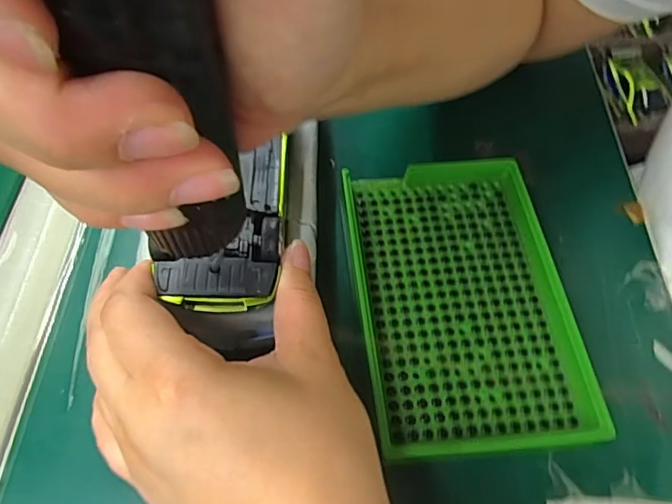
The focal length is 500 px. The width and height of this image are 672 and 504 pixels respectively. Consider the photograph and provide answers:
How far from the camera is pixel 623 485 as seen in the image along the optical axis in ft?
0.683

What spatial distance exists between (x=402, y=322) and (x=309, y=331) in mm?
61

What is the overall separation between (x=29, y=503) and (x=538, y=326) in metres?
0.227

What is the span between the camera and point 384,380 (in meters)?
0.213

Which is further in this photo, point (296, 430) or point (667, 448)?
point (667, 448)

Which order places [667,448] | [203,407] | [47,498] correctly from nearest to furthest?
[203,407]
[47,498]
[667,448]

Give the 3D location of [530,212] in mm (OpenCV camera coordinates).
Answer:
(99, -20, 257)

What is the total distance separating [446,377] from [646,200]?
6.14 inches

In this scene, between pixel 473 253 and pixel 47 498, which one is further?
pixel 473 253

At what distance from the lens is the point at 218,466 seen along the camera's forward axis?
140mm

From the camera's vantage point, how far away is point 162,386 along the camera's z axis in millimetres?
144

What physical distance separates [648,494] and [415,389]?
10.1cm

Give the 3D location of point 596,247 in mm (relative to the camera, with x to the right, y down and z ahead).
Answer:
(137, -2, 267)

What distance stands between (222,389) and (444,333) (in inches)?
4.47

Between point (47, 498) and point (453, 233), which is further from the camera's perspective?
point (453, 233)

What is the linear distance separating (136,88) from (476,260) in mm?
190

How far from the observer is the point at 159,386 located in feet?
0.473

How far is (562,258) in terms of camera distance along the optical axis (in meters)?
0.260

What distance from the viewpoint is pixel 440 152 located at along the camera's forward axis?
295 mm

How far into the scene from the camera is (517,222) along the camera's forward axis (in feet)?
0.833

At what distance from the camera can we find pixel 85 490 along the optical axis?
19.8 centimetres

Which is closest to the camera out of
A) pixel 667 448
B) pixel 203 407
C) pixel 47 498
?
pixel 203 407

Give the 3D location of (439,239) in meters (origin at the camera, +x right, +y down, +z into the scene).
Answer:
(0.051, -0.006, 0.248)
